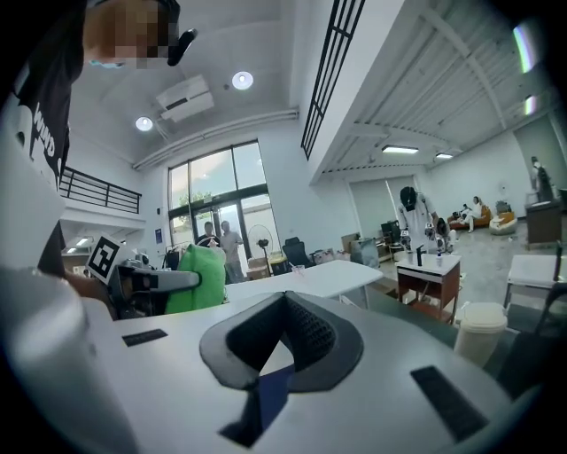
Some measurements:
Operator: Tell me the distance from the camera to the spot at <297, 124>.
Robot: 3.85 metres.
Operator: distance camera the spot at <202, 266>
Robot: The depth is 0.20 metres.
Operator: Is the spot at <300, 219> nearer than 8.4 metres to the camera or not?
Robot: yep
Operator: Estimate the real-world distance between the spot at <202, 266> and the spot at <385, 198>.
Robot: Around 5.06 metres, point to point.
Operator: How long would a straight line from the spot at <253, 262> to the spot at <297, 124> be?
Robot: The distance is about 4.50 metres.
Operator: From where the camera sits, does the spot at <377, 124> lie nearer than the spot at <260, 122>?
Robot: yep
Operator: depth from camera for the spot at <385, 198>
Robot: 3.77 metres from the camera.
